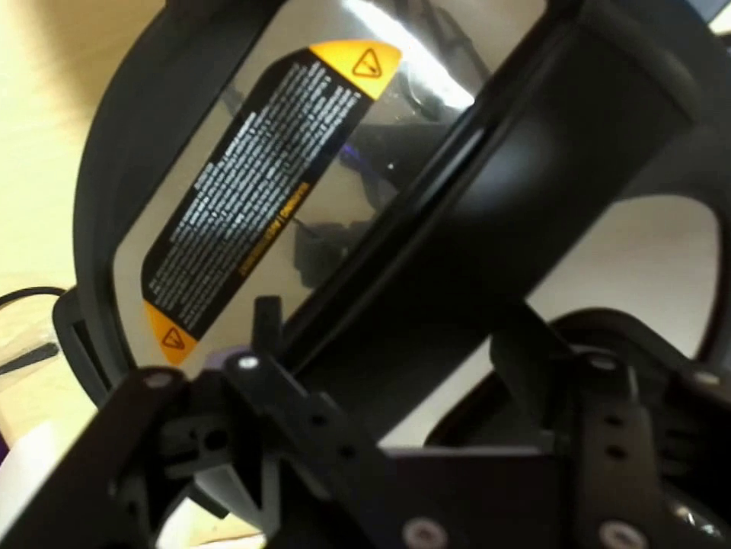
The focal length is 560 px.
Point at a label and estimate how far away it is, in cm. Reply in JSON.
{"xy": [319, 88], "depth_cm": 18.1}
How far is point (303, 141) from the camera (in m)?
0.186
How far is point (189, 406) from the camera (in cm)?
11.7
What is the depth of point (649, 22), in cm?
15.7
